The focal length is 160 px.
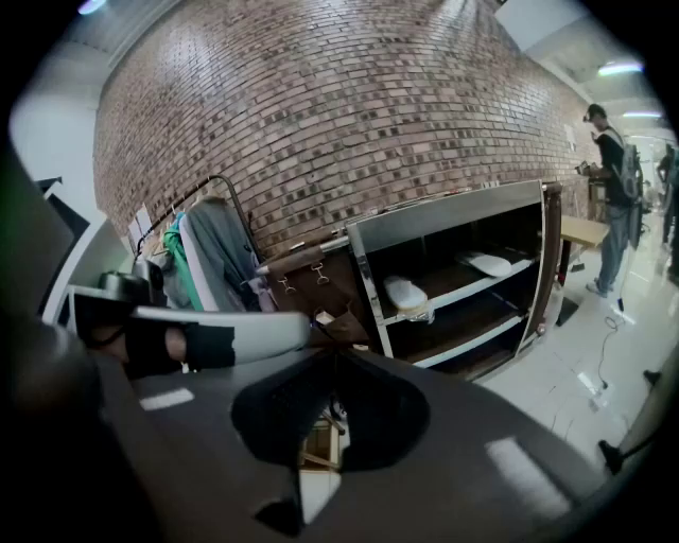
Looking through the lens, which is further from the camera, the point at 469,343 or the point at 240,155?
the point at 240,155

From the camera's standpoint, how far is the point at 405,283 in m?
0.546

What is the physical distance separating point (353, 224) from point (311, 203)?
53.9cm

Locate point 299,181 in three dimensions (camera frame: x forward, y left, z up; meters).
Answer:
(0.761, 0.211, 0.458)

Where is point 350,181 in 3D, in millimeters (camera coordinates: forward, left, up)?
(760, -53, 451)

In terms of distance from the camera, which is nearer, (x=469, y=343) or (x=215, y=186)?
(x=469, y=343)

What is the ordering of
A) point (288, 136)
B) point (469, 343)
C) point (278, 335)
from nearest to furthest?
point (278, 335), point (469, 343), point (288, 136)

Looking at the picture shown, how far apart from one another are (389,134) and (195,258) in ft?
3.419

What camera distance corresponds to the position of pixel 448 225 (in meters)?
0.347

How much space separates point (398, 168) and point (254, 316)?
36.39 inches

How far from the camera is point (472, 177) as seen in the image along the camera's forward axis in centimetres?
71.6

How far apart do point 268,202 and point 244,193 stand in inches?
6.34

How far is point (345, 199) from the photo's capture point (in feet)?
2.599

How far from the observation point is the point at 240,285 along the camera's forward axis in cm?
58.8

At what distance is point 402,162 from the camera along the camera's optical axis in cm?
71.9

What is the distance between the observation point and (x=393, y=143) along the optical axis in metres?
0.686

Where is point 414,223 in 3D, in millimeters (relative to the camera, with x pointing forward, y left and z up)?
(348, -173, 109)

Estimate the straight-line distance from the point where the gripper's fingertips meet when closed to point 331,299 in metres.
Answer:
0.345

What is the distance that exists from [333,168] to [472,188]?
826mm

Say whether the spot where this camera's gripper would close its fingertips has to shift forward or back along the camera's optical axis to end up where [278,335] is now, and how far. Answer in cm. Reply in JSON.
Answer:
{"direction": "back", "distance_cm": 2.1}

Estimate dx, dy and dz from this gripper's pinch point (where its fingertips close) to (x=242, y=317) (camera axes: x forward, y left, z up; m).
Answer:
(-0.029, 0.046, 0.027)

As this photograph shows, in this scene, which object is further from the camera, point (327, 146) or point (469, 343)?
point (327, 146)

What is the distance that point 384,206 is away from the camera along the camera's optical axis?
2.621 ft

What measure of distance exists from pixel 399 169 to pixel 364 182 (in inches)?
8.02

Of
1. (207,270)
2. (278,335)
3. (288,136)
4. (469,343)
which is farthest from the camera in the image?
(288,136)

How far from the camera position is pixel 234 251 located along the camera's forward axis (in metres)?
0.639

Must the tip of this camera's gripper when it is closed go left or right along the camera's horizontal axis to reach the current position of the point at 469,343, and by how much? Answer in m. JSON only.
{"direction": "right", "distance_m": 0.554}
